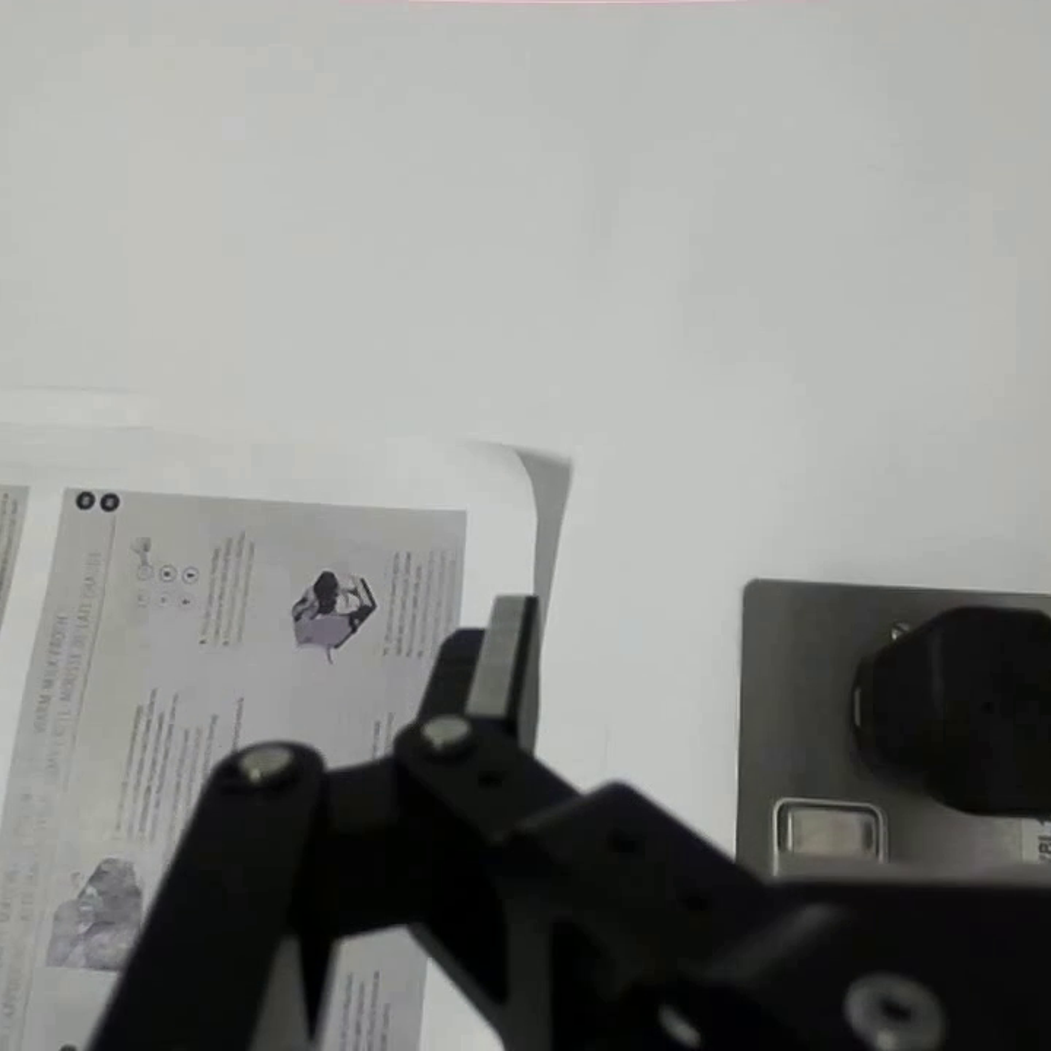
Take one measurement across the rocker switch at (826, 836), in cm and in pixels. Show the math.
Physical size: about 2.8 cm
Opposite edges: (772, 836), (882, 836)
Size in the image = 882 - 772 = 110 px
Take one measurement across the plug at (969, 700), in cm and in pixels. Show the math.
Physical size: about 4.9 cm
Opposite edges: (963, 812), (975, 606)
Size in the image = sqrt((975 - 963)^2 + (812 - 606)^2) = 206 px
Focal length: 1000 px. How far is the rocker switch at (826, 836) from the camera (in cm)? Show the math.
Distance from the camera = focal length * physical size / size in the image = 1000 * 2.8 / 110 = 25.5 cm
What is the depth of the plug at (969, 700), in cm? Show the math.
Distance from the camera = focal length * physical size / size in the image = 1000 * 4.9 / 206 = 23.8 cm
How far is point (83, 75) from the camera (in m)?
0.320
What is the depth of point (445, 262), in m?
0.301
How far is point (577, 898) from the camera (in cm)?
8.8
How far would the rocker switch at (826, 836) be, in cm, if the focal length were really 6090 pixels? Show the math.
Distance from the camera = focal length * physical size / size in the image = 6090 * 2.8 / 110 = 155.0 cm
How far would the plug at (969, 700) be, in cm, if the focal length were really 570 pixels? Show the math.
Distance from the camera = focal length * physical size / size in the image = 570 * 4.9 / 206 = 13.6 cm
